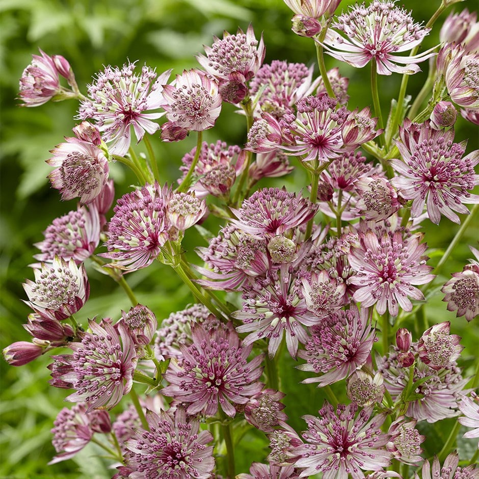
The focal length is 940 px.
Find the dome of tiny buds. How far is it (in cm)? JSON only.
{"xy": [58, 289], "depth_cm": 28.9}
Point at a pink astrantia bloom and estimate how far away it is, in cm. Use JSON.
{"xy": [214, 373], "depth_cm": 28.5}
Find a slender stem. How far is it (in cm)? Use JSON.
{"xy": [376, 99], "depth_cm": 29.9}
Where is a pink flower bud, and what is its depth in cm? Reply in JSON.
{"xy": [305, 26], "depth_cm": 28.7}
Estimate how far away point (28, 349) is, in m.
0.301
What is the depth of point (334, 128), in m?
0.282
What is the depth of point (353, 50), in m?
0.297
